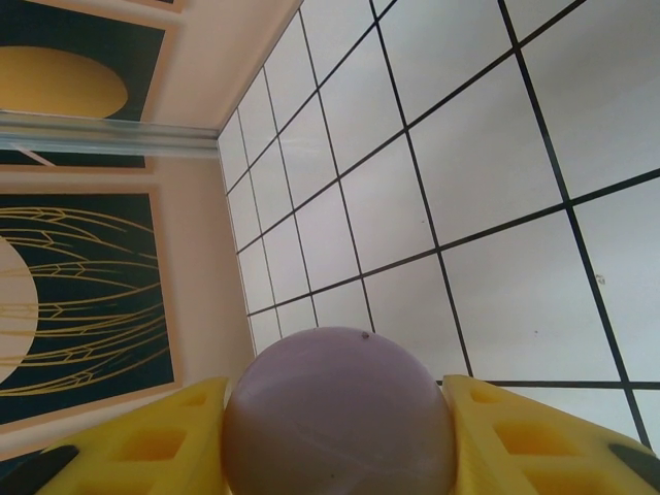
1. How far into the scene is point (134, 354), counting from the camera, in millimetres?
607 mm
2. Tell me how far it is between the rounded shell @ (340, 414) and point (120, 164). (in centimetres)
69.9 cm
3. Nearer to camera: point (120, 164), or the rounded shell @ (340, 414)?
the rounded shell @ (340, 414)
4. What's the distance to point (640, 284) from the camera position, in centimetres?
20.2 cm
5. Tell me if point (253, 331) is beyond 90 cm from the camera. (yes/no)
no
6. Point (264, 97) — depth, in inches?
20.7 in
